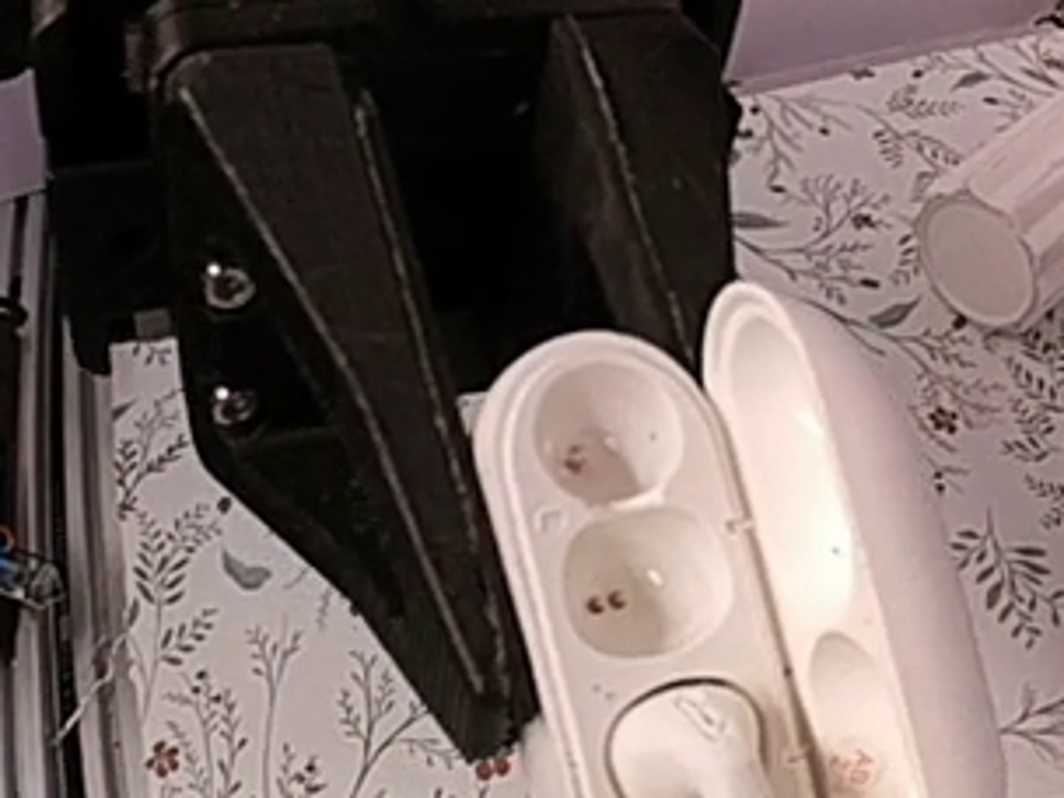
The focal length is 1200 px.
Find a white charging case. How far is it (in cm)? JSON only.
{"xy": [740, 533], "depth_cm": 11.3}
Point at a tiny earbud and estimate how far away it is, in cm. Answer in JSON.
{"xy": [687, 743], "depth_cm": 10.0}
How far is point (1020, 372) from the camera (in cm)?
54.3
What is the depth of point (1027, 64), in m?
0.724
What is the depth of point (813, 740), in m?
0.107
